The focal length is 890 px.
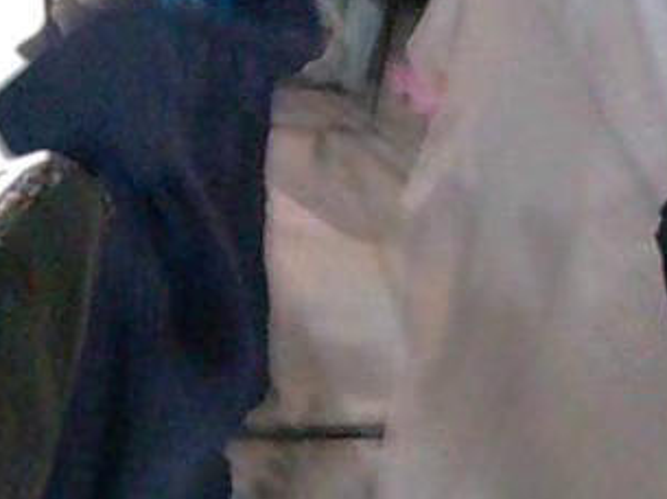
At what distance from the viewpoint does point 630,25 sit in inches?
15.43

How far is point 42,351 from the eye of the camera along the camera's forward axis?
3.14 inches

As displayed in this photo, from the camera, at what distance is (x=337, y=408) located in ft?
3.520

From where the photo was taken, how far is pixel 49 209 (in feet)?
0.280

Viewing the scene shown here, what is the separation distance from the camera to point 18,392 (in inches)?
2.92

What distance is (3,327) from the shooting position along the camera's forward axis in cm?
7.1
